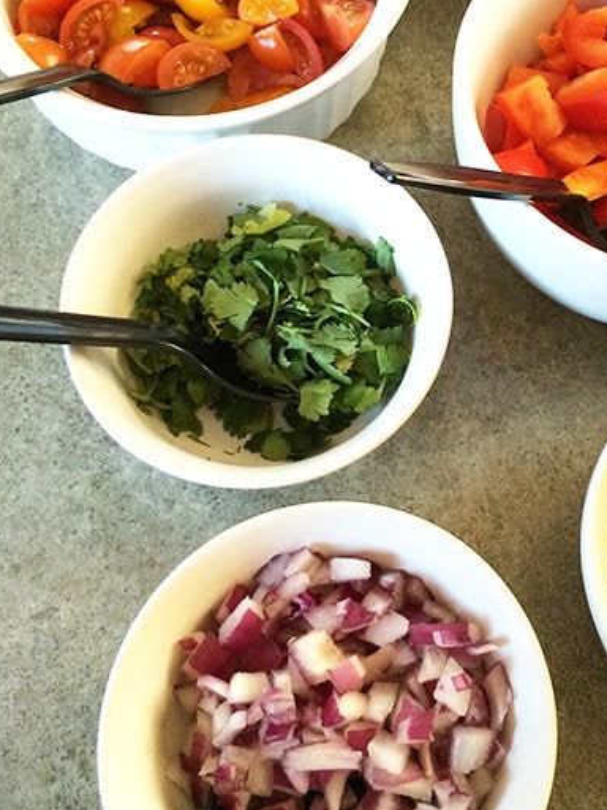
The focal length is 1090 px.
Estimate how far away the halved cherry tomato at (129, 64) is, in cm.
39.0
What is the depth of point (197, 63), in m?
0.40
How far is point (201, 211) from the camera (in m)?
0.36
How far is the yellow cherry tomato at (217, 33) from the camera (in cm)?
39.9
